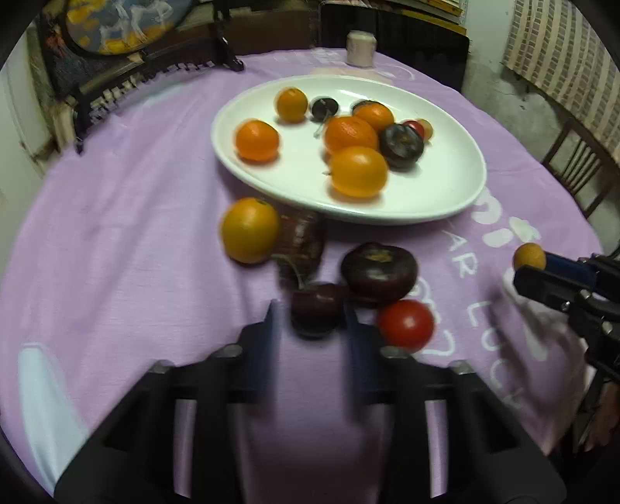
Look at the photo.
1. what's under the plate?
A table with a purple cloth.
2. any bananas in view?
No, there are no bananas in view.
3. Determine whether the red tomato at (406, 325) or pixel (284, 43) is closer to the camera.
The red tomato at (406, 325) is in front.
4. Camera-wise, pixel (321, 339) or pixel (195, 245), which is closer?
Should be pixel (321, 339).
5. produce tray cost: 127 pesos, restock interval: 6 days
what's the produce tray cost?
The produce tray costs 127 pesos.
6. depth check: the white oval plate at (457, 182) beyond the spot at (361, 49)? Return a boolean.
False
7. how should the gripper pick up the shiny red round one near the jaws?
Close slowly with light force, since it looks soft and could get crushed.
